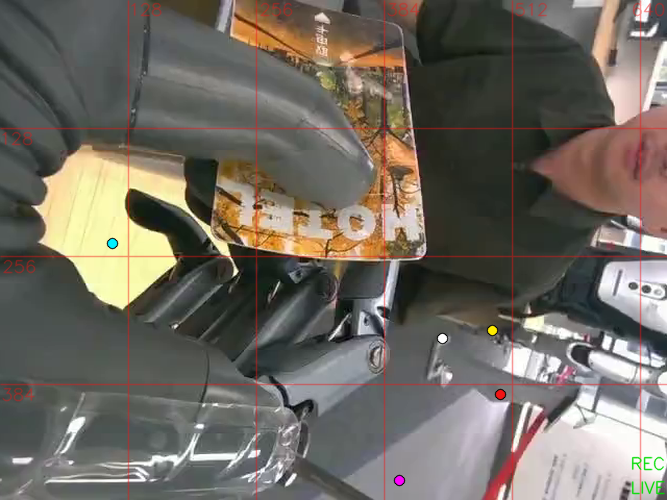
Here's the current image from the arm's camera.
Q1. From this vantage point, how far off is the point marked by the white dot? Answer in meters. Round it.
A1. about 3.6 meters

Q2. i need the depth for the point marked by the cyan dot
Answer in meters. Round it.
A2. about 0.4 meters

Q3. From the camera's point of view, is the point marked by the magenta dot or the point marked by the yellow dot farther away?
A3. the point marked by the magenta dot

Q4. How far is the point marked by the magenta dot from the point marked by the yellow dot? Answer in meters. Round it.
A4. about 2.1 meters

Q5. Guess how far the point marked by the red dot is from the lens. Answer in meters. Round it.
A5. about 3.3 meters

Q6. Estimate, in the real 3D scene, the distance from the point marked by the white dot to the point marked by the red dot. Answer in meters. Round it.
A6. about 0.6 meters

